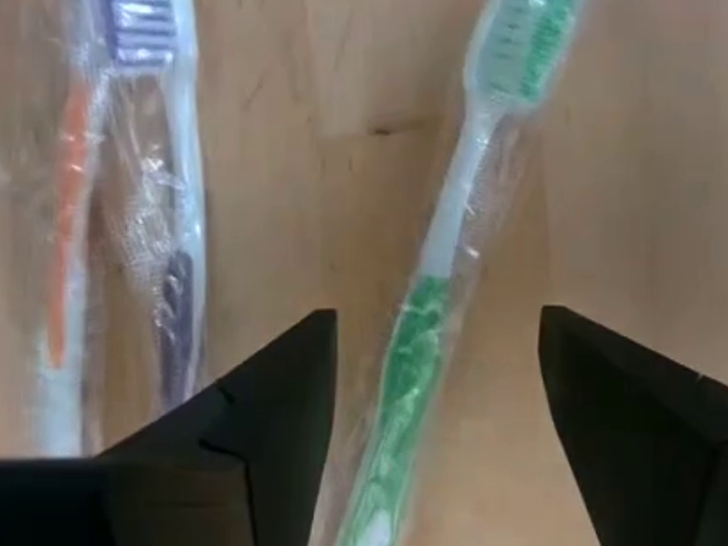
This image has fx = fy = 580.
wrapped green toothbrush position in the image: (450, 263)
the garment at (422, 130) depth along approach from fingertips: Not found.
